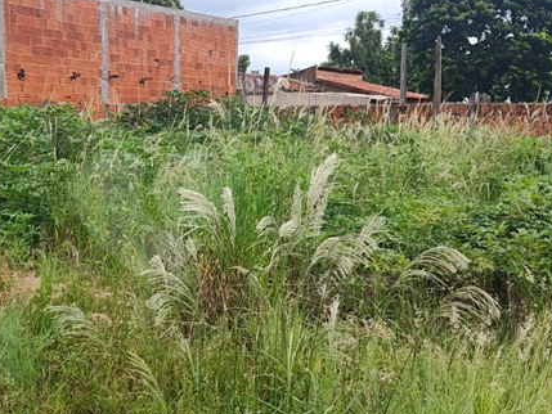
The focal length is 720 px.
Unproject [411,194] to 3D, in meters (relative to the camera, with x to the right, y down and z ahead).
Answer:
(0.90, -0.08, 5.18)

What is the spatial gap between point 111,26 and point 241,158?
36.7 ft

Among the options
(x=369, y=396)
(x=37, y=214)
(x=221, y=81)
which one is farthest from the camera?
(x=221, y=81)

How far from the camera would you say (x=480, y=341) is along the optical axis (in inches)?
121

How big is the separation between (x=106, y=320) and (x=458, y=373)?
1568 millimetres

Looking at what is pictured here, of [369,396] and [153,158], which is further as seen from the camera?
[153,158]

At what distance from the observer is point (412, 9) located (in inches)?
1296

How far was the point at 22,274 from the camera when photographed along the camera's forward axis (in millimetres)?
4242

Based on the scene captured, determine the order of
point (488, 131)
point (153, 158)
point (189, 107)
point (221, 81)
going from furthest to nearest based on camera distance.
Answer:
point (221, 81)
point (189, 107)
point (488, 131)
point (153, 158)

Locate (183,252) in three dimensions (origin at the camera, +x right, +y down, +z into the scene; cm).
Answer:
(-48, 23, 359)

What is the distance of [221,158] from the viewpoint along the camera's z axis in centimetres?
547

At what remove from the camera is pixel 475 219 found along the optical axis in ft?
15.0

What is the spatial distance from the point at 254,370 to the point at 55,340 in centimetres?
146

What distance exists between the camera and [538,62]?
102ft

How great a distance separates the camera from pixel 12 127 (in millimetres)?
6550

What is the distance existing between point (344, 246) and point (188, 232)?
1233 mm

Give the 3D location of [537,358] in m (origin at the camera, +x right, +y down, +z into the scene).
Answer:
(1.04, 0.62, 3.14)

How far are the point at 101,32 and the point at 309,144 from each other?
9.96 meters

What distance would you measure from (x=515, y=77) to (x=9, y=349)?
3061cm

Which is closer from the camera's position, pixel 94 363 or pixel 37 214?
pixel 94 363

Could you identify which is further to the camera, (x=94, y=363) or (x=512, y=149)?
(x=512, y=149)

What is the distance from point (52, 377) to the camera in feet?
10.6

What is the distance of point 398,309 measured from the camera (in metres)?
3.79
